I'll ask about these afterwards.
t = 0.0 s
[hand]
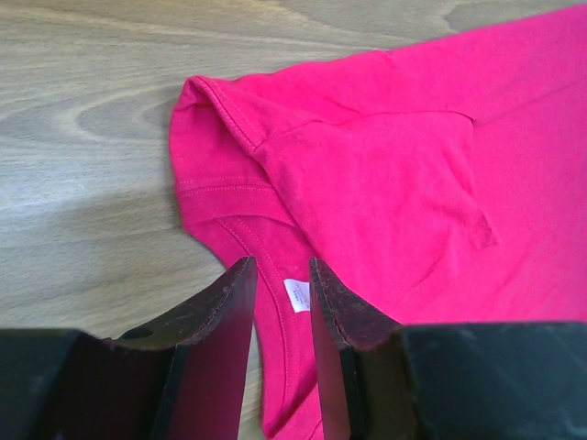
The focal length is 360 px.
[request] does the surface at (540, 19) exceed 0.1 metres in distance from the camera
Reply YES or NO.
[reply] YES.
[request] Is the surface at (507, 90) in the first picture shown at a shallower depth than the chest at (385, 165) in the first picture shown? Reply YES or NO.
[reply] NO.
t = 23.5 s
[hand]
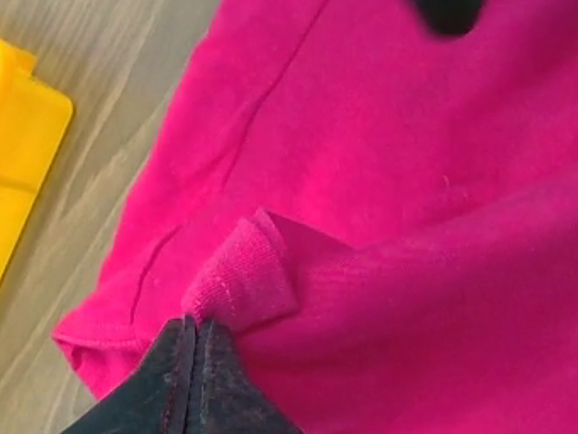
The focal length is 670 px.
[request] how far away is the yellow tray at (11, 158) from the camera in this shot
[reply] Approx. 0.318 metres.
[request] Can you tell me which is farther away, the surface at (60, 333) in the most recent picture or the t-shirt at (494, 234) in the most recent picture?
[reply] The surface at (60, 333) in the most recent picture.
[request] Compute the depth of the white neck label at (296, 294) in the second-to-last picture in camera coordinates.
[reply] Approx. 0.246 metres.
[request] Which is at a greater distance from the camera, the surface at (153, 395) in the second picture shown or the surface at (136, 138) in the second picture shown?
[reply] The surface at (136, 138) in the second picture shown.
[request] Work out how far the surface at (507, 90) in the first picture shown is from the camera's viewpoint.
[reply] Approx. 0.340 metres.
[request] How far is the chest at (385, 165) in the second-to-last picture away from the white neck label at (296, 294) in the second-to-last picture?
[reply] Approx. 0.119 metres.
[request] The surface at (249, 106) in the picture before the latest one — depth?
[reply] Approx. 0.216 metres.
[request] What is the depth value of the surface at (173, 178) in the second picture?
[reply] Approx. 0.290 metres.
